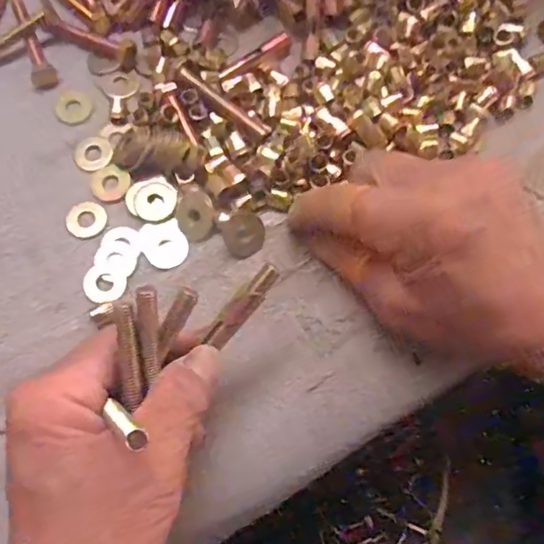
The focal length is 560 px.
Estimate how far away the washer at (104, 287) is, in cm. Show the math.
Edges: (82, 284), (127, 284)
Actual span ≈ 2.2 cm
Apparent span = 127 − 82 = 45 px
Distance from the camera = focal length × actual span / apparent span = 560 × 2.2 / 45 = 27.4 cm
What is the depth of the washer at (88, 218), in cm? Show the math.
Edges: (65, 220), (107, 220)
Actual span ≈ 2.1 cm
Apparent span = 107 − 65 = 42 px
Distance from the camera = focal length × actual span / apparent span = 560 × 2.1 / 42 = 28.0 cm
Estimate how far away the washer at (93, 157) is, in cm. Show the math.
Edges: (73, 154), (112, 154)
Actual span ≈ 2.0 cm
Apparent span = 112 − 73 = 39 px
Distance from the camera = focal length × actual span / apparent span = 560 × 2.0 / 39 = 28.7 cm
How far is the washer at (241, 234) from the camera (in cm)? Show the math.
Edges: (233, 211), (252, 255)
Actual span ≈ 2.3 cm
Apparent span = √((252 − 233)² + (255 − 211)²) = 48 px
Distance from the camera = focal length × actual span / apparent span = 560 × 2.3 / 48 = 26.8 cm
